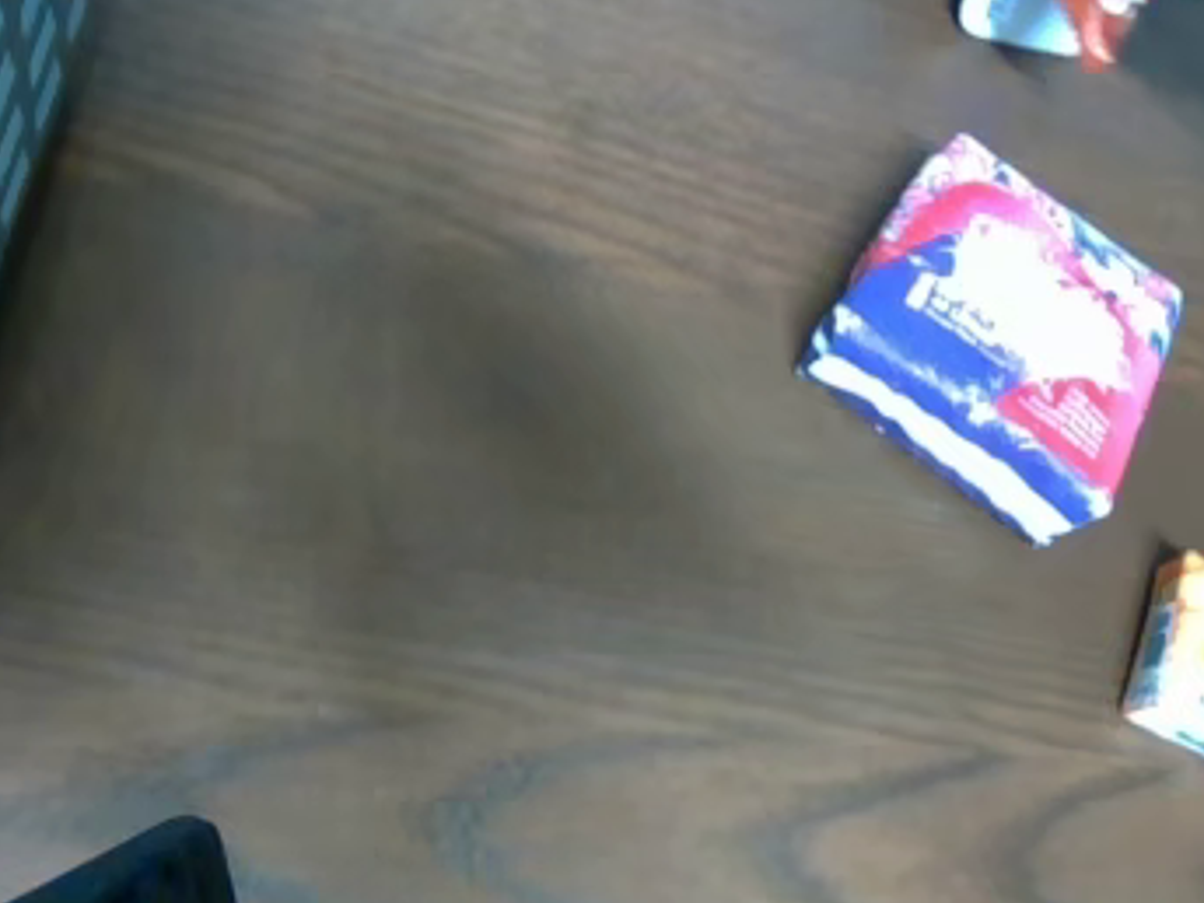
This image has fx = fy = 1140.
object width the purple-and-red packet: 0.135 m
